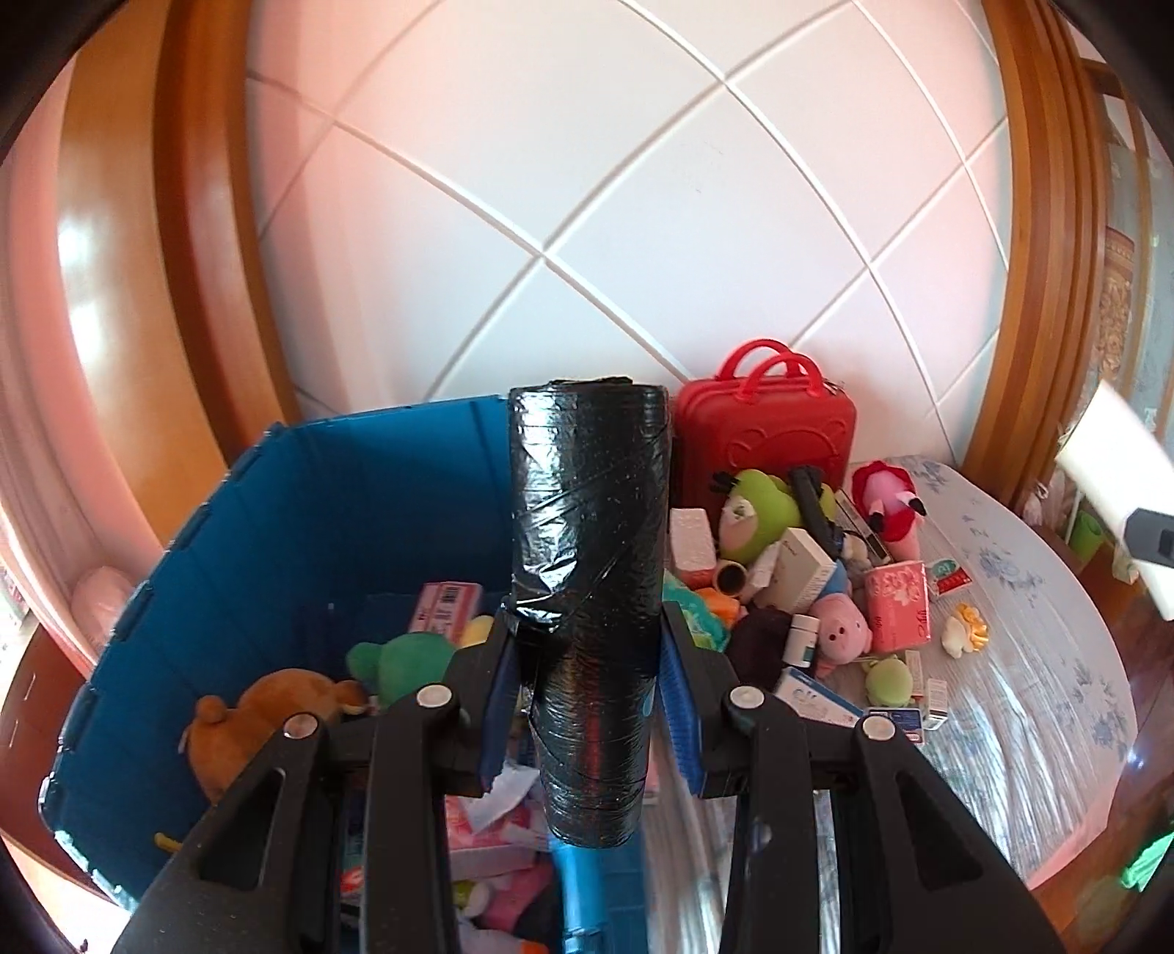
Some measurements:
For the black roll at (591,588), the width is 35 mm.
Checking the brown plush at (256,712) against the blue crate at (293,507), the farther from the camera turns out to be the blue crate.
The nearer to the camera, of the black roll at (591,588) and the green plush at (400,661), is the black roll.
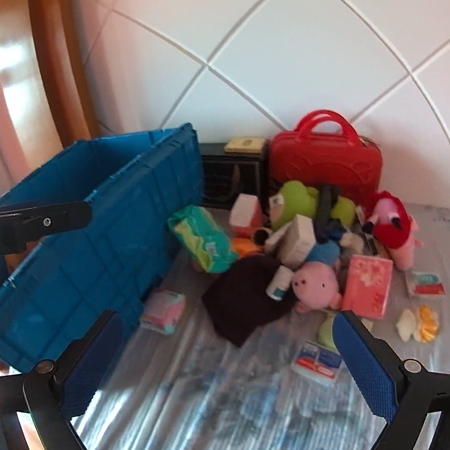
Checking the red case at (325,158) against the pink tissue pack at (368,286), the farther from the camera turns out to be the red case.
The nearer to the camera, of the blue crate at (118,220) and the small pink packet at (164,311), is the blue crate.
